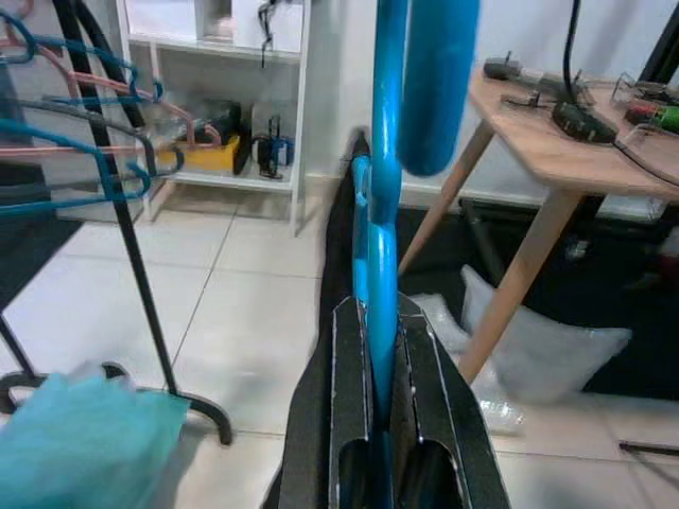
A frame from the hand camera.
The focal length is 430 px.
The estimated depth of pixel (492, 67) from the camera is 86.5 centimeters.
Of the blue stem at (373, 277) and pixel (173, 365), the one sitting further away is pixel (173, 365).
In this image, the depth of pixel (343, 433) is roughly 6.5 centimeters.
